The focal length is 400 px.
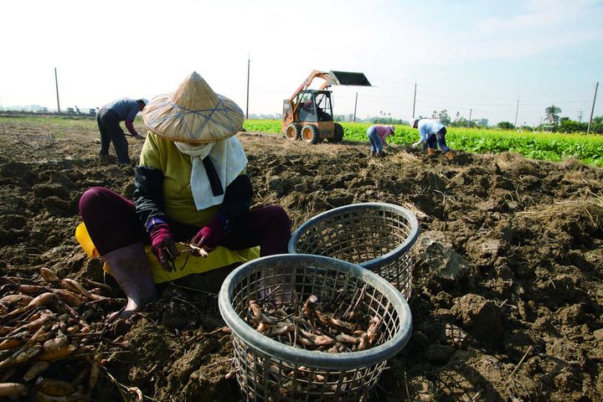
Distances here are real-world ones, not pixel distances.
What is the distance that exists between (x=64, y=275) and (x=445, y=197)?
3.38 metres

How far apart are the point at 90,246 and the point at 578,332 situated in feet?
8.37

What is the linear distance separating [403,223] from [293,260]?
792 millimetres

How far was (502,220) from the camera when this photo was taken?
3236mm

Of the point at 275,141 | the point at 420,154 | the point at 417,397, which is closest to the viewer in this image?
the point at 417,397

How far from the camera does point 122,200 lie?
2064 mm

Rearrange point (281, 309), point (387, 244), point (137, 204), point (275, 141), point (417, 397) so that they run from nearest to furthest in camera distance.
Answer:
point (417, 397) < point (281, 309) < point (137, 204) < point (387, 244) < point (275, 141)

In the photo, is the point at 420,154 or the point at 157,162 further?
the point at 420,154

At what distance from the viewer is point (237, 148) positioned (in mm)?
2191

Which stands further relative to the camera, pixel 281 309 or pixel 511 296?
pixel 511 296

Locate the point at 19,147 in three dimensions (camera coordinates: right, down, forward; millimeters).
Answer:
(-5385, -1016, 7637)

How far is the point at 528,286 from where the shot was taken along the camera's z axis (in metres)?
2.36

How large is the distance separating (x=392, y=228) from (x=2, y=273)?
223cm

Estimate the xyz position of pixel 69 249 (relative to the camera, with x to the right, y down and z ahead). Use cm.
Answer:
(-151, 32, 260)

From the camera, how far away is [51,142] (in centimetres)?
907

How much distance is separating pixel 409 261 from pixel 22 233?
103 inches

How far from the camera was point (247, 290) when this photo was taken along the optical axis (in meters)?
1.60

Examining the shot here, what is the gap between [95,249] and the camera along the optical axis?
2135 millimetres

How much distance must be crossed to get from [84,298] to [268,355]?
3.94 feet

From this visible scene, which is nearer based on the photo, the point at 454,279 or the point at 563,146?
the point at 454,279

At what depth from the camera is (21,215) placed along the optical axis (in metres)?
3.09

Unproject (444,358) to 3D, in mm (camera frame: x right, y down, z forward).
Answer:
(593, 656, 1660)

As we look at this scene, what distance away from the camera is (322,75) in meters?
12.5
